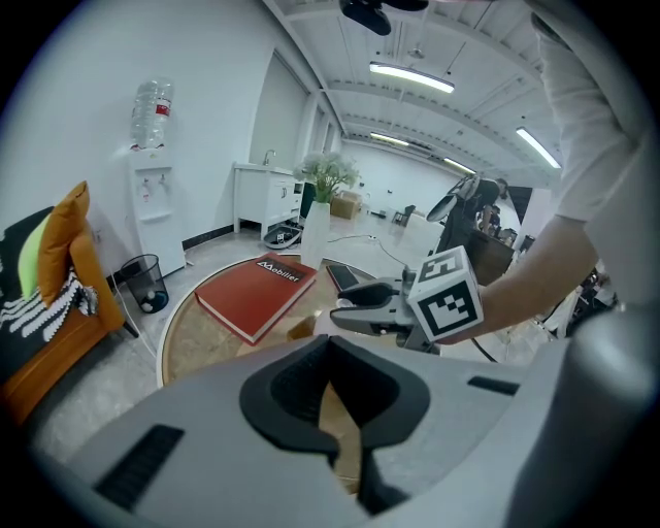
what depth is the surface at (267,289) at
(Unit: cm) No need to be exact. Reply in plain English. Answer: Along the camera's viewing axis, the surface at (267,289) is 33cm out.
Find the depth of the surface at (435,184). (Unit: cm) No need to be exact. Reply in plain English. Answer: Measured from the camera, the surface at (435,184) is 492cm away.
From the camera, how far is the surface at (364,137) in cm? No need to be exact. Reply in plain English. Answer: Looking through the camera, the surface at (364,137) is about 478cm away.
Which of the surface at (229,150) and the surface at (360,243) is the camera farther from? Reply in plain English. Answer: Ranking the surface at (229,150) and the surface at (360,243) by depth, the farther comes out as the surface at (360,243).
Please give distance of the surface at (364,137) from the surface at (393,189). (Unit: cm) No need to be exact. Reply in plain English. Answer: The Euclidean distance from the surface at (364,137) to the surface at (393,189) measures 223cm.
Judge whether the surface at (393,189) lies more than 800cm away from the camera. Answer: no
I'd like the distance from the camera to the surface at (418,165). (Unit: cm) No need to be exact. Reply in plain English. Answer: From the viewpoint of this photo, the surface at (418,165) is 481cm away.
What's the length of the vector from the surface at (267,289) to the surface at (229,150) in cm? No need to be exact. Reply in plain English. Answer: The vector from the surface at (267,289) to the surface at (229,150) has a length of 175cm.
